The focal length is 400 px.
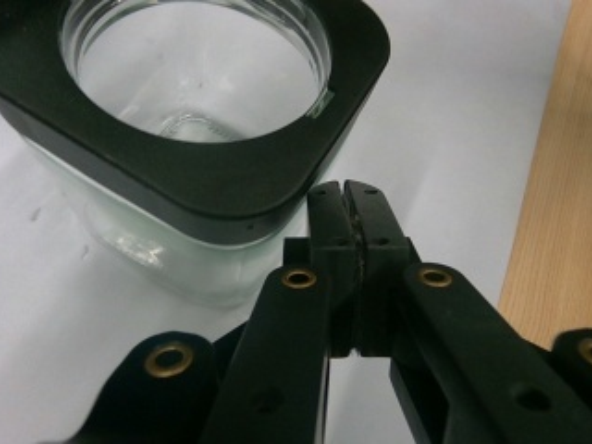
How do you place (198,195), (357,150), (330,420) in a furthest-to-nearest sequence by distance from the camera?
(357,150) → (330,420) → (198,195)

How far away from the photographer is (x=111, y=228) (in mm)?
149

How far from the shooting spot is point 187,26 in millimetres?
204

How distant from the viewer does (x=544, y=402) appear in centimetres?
3.8

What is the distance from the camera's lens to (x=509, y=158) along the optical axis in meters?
0.212

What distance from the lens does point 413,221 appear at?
18.2cm

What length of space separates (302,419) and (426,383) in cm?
2.7

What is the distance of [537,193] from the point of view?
0.212 metres

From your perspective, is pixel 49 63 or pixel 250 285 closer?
pixel 49 63

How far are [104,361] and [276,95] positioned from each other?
136 millimetres

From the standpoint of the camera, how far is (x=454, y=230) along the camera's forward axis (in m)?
0.185

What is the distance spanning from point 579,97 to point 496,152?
0.337ft

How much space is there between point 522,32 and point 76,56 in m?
0.287

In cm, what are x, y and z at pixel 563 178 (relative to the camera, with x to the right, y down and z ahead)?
(15.3, -2.5, 22.2)

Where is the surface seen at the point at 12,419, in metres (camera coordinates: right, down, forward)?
(-0.085, 0.059, 0.123)

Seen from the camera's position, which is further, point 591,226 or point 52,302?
point 591,226

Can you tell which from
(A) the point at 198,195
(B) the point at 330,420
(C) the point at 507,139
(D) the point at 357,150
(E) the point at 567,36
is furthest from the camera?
(E) the point at 567,36

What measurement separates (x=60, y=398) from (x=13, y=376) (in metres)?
0.016

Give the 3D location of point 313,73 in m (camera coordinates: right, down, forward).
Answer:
(0.005, -0.040, 0.107)

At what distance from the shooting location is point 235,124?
0.602ft

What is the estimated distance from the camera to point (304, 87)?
0.665 feet

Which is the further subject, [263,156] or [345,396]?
[345,396]

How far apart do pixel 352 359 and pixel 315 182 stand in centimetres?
9.2
